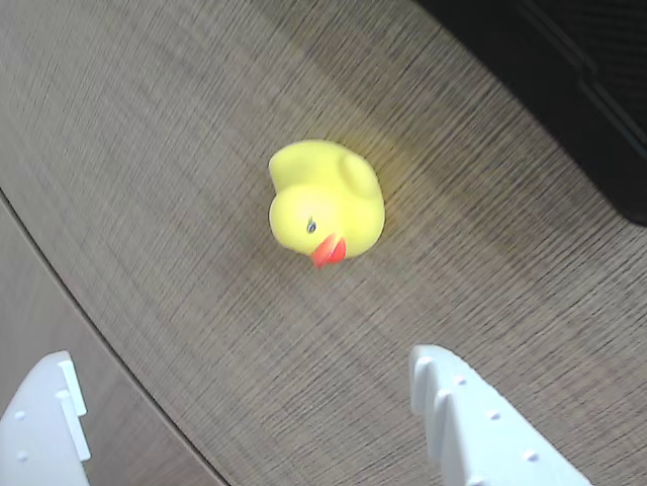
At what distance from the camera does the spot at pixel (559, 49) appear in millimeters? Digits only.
117
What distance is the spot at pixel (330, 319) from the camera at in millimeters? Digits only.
191
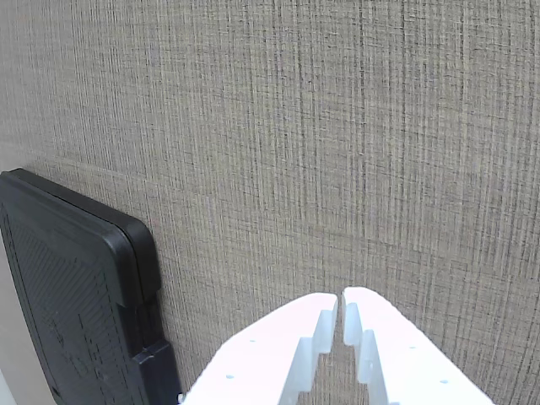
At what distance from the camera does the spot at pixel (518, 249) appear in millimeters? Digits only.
101
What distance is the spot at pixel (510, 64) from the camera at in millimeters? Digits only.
88
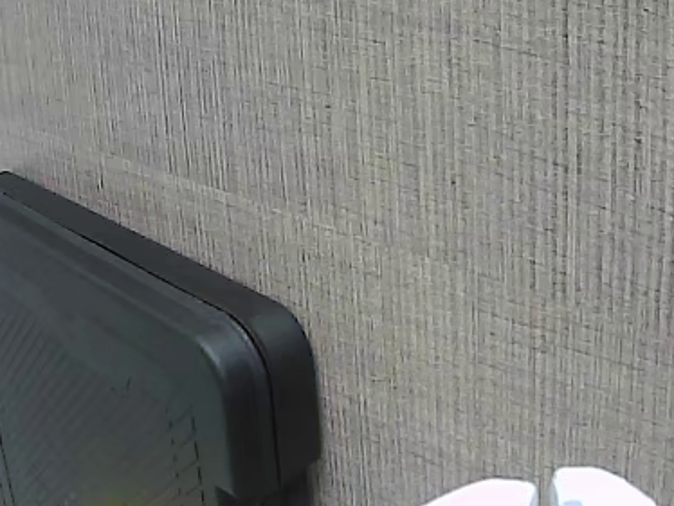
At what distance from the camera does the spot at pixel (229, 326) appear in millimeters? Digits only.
165
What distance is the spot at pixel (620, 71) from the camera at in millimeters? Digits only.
114
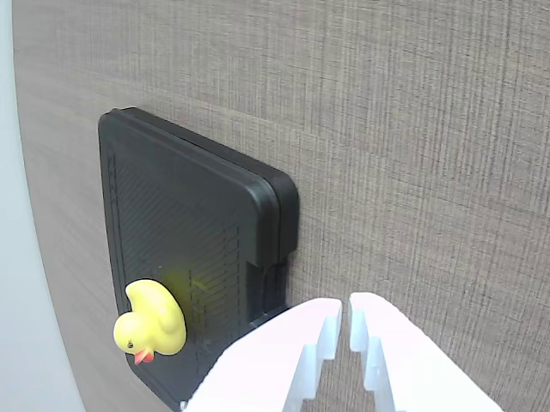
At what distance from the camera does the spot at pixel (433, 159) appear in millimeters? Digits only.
127
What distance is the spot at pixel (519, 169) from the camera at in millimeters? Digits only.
111
